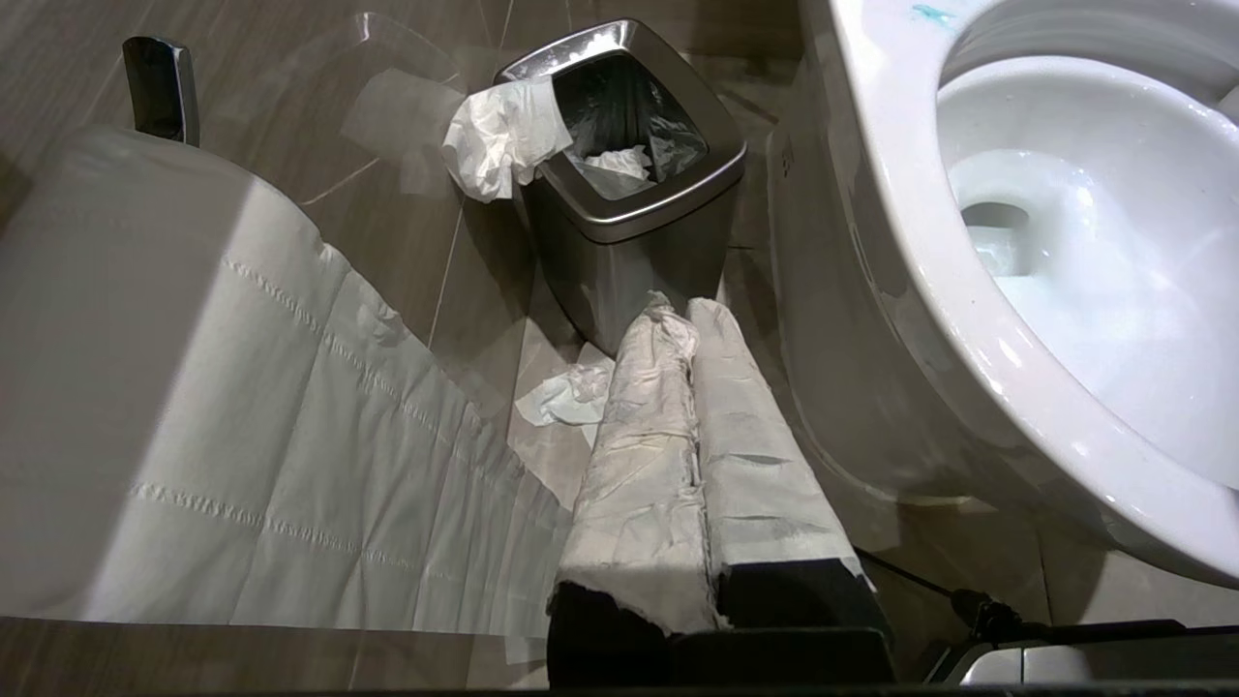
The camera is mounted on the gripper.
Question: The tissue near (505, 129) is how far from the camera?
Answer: 55.3cm

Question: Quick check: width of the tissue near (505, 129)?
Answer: 10.6cm

